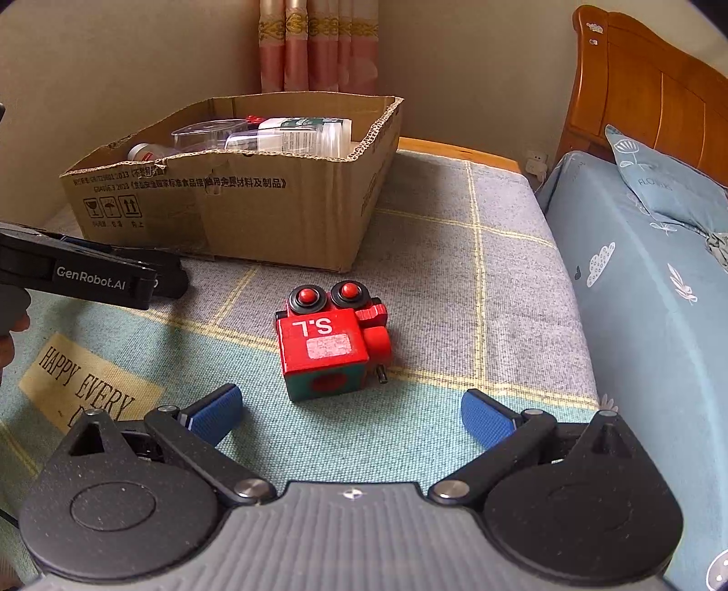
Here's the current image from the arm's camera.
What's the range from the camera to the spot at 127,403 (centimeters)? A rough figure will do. 14 cm or so.
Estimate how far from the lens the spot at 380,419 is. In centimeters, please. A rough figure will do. Maybe 15 cm.
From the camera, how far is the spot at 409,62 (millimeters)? 1024 mm, roughly.
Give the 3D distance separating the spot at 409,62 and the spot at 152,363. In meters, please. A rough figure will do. Somewhere around 1.35 m.
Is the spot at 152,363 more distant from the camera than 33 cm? Nope
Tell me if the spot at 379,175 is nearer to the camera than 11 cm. Nope
